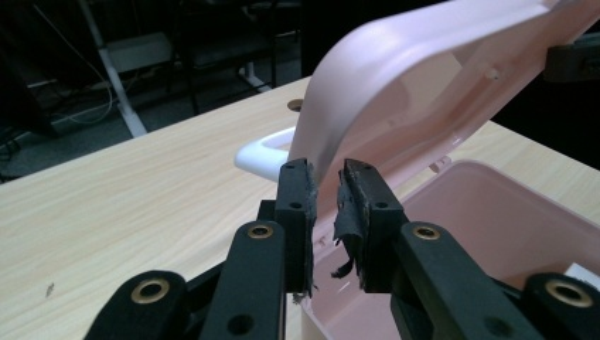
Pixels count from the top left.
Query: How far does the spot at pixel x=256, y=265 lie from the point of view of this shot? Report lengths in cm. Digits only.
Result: 6.1
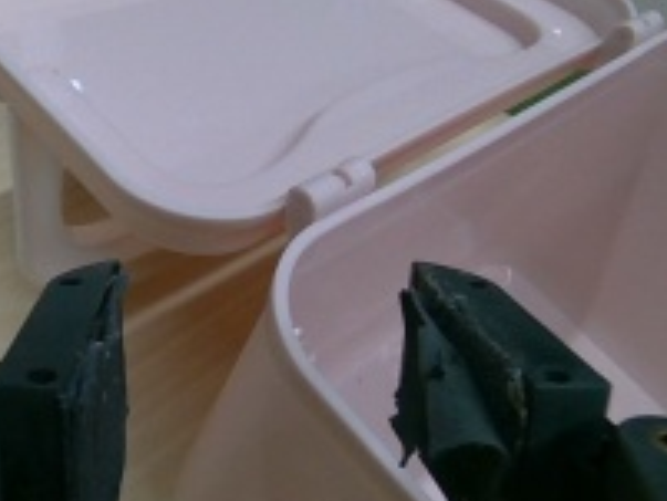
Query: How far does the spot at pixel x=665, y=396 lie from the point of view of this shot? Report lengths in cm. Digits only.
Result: 32.8
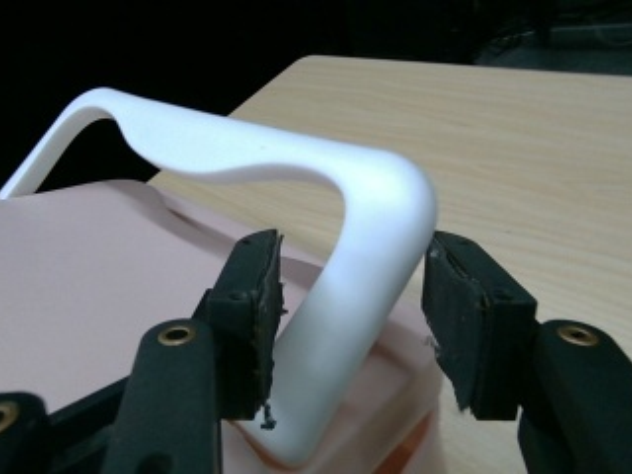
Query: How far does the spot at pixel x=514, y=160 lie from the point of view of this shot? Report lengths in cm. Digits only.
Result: 39.3
